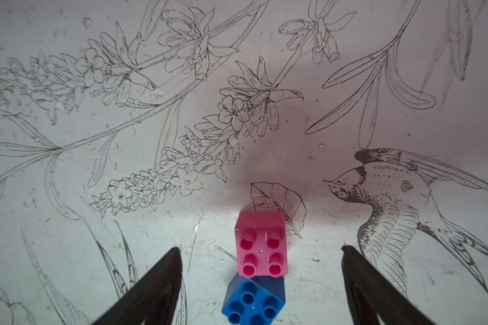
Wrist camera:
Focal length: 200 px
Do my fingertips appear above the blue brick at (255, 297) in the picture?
yep
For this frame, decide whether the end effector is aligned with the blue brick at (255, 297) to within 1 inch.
nope
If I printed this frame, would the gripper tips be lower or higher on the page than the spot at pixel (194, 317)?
higher
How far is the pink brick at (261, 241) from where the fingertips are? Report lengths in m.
about 0.027 meters
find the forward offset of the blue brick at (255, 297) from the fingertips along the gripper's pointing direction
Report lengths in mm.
about 10 millimeters
